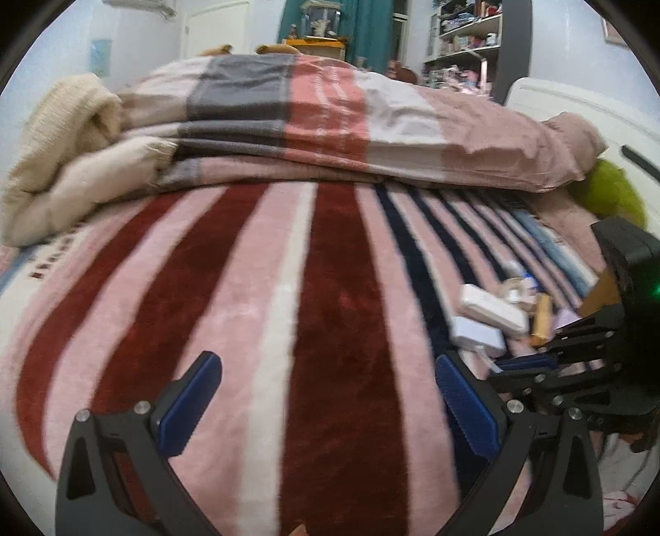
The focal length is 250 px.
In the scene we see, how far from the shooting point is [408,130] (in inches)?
16.36

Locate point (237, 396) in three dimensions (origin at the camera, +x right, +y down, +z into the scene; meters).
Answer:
(-0.057, 0.074, 0.141)

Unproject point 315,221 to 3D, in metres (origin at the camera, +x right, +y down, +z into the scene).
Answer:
(-0.017, -0.074, 0.319)

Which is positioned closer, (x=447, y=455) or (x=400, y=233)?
(x=447, y=455)

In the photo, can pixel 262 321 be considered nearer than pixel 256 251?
Yes

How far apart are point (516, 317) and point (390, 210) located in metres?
0.25

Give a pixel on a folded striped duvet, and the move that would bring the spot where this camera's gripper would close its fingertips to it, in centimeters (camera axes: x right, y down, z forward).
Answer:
(330, 124), offset (0.4, -31.9, 27.3)

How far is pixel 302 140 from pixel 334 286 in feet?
1.00

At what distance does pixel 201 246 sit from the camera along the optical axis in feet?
0.83

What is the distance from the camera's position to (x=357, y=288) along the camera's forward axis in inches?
9.07

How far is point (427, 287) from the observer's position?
9.58 inches

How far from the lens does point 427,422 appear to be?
13.8cm

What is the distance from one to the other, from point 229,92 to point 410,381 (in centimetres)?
53.7

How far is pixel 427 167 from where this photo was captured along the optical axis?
43.9cm

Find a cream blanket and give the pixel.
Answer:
(62, 136)

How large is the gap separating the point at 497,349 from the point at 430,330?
66 mm

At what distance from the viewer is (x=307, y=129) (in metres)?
0.40

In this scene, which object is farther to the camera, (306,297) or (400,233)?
(400,233)

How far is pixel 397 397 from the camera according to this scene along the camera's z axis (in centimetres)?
15.1
